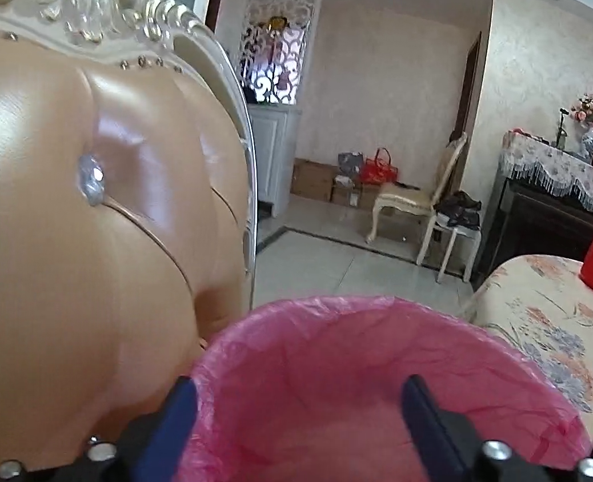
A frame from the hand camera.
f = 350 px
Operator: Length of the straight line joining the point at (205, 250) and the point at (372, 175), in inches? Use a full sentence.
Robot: The segment joining the point at (205, 250) and the point at (372, 175) has a length of 149.1 in.
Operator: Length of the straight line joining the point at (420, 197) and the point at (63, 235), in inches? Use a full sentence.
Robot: The segment joining the point at (420, 197) and the point at (63, 235) has a length of 115.0 in.
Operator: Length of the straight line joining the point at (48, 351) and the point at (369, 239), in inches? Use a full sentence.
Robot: The segment joining the point at (48, 351) and the point at (369, 239) has a length of 112.9 in.
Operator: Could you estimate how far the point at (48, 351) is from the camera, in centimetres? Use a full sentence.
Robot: The point at (48, 351) lies at roughly 9.6 cm from the camera.
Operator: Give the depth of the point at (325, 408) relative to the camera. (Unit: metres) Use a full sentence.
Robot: Looking through the camera, the point at (325, 408) is about 0.267 m away.
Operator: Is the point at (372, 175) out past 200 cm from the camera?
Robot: Yep
